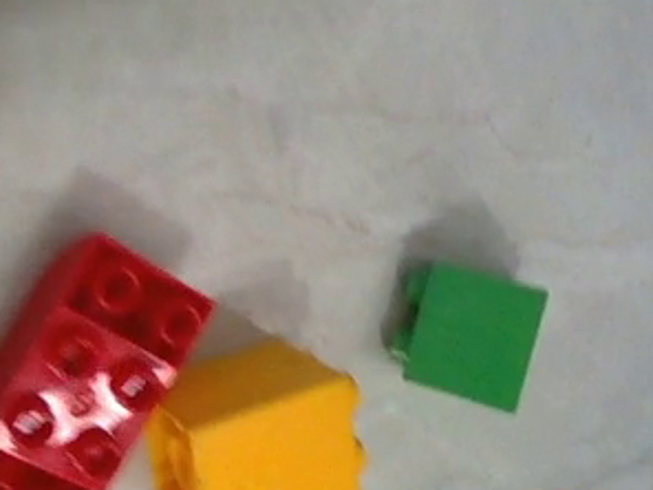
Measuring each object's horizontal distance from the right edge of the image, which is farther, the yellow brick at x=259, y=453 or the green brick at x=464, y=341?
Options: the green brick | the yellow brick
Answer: the yellow brick
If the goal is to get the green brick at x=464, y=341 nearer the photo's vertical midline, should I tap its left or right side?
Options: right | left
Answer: right
